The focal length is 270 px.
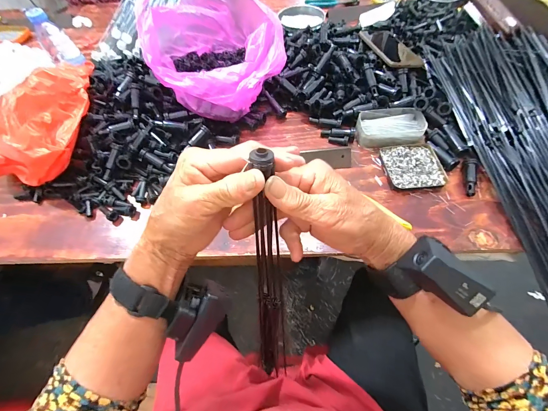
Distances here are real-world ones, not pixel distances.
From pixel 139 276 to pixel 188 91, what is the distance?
354 mm

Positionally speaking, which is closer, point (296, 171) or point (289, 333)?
point (296, 171)

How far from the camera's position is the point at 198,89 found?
467 millimetres

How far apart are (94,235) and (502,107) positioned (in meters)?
0.738

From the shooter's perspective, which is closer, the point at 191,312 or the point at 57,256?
the point at 191,312

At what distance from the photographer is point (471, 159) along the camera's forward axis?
46.2cm

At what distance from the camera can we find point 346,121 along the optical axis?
0.534 metres

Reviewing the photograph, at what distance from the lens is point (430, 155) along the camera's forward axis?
484 mm

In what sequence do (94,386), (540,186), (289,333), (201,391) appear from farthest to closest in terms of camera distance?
(289,333), (201,391), (540,186), (94,386)

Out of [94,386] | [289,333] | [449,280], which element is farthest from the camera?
[289,333]

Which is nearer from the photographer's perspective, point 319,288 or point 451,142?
point 451,142

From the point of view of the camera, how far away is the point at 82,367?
22.3 cm

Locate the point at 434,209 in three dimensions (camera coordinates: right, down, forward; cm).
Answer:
(26.4, 0.7, 43.7)

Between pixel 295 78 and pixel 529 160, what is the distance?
0.439 metres

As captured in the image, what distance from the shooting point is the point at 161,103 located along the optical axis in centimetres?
51.5

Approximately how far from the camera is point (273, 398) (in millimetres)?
441

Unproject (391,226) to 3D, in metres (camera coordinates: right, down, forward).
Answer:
(0.104, 0.018, 0.236)

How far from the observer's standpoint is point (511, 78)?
47.6 cm

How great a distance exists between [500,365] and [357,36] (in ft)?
2.136

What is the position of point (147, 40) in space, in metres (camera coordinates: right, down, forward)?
(-0.214, -0.279, 0.450)

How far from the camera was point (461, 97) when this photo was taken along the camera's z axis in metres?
0.502

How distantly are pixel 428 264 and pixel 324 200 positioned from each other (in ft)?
0.288

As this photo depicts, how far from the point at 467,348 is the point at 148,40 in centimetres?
60.0
